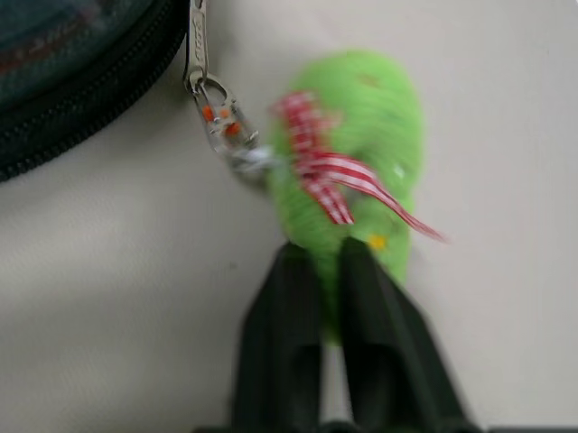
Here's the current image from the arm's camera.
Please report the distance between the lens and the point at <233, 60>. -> 4.5 in
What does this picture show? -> A dark gripper reaches down to a fuzzy green charm with a red and white checked ribbon, attached to the zipper pull of a dark case on a pale surface.
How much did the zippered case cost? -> Can't tell from the photo.
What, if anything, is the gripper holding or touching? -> It appears to be the fuzzy green charm.
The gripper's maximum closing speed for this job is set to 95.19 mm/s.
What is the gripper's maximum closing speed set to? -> 95.19 mm/s
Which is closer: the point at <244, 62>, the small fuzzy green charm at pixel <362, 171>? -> the small fuzzy green charm at pixel <362, 171>
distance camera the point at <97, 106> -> 3.6 in
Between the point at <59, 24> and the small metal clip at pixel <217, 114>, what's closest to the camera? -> the point at <59, 24>
